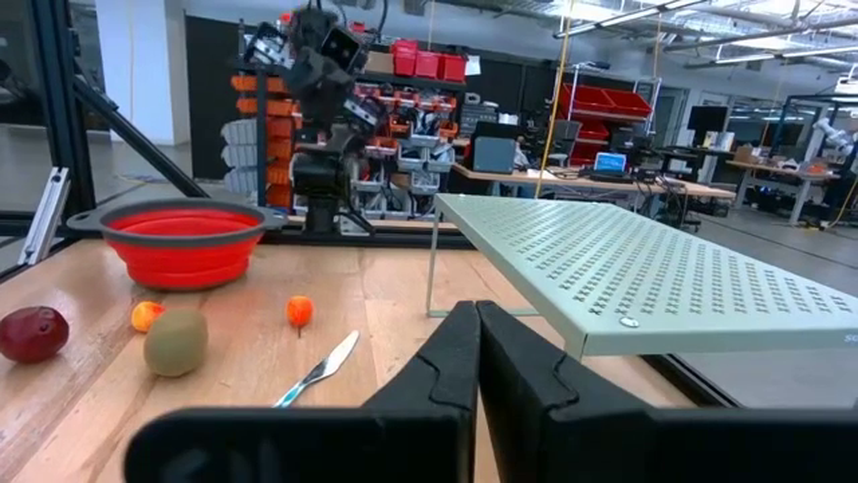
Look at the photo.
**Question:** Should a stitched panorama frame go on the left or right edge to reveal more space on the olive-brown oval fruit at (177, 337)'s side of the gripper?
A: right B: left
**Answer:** B: left

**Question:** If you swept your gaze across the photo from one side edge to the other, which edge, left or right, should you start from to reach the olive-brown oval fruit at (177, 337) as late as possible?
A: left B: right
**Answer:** B: right

